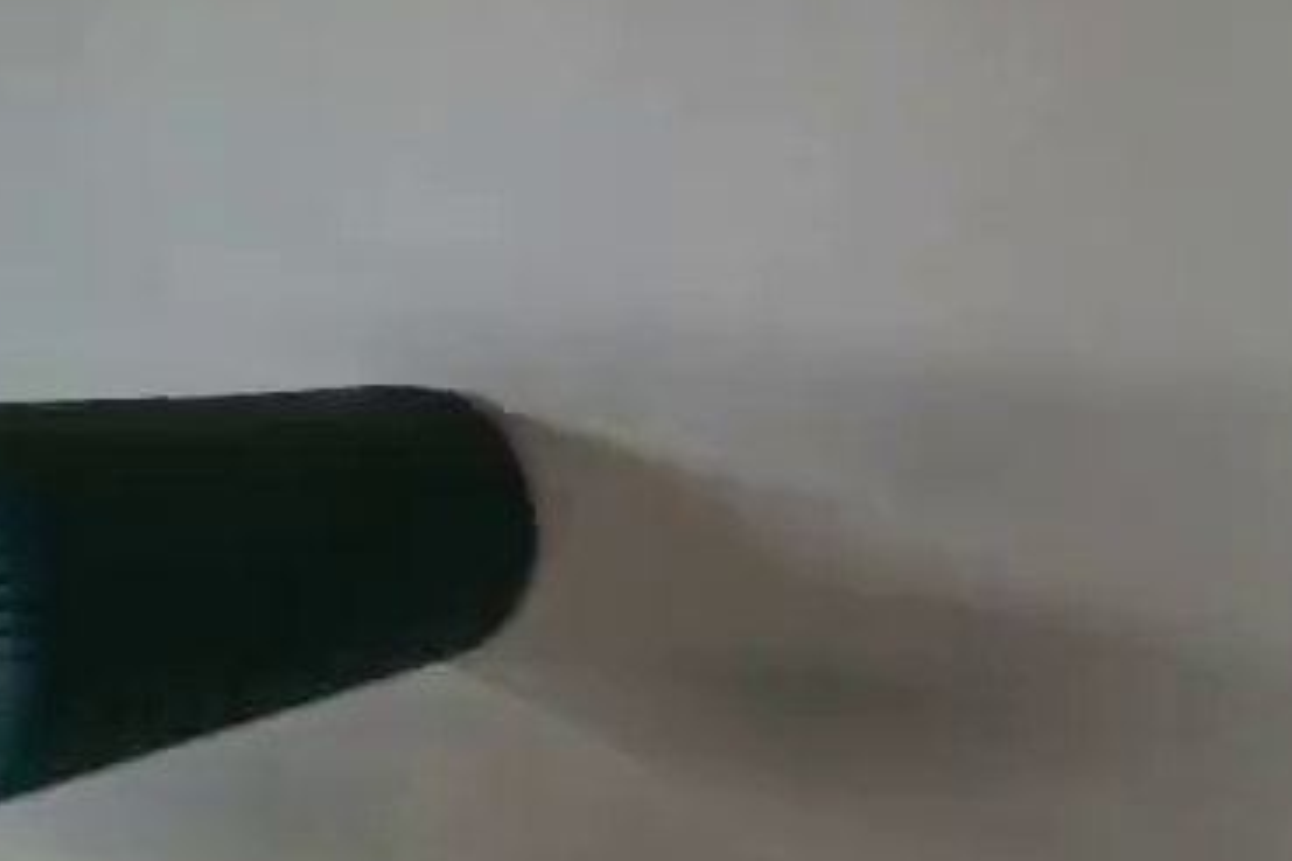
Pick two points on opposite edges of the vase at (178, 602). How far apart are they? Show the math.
Real span: about 9.1 cm
Endpoints: (138, 400), (205, 737)
Span in pixels = sqrt((205 - 138)^2 + (737 - 400)^2) = 344 px
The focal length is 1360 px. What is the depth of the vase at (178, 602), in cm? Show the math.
Distance = focal length * real span / span in pixels = 1360 * 9.1 / 344 = 36.0 cm
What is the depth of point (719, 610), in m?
0.44
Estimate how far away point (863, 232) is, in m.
0.41
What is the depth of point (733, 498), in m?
0.43
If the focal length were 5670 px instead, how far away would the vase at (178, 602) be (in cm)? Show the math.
Distance = focal length * real span / span in pixels = 5670 * 9.1 / 344 = 150.0 cm
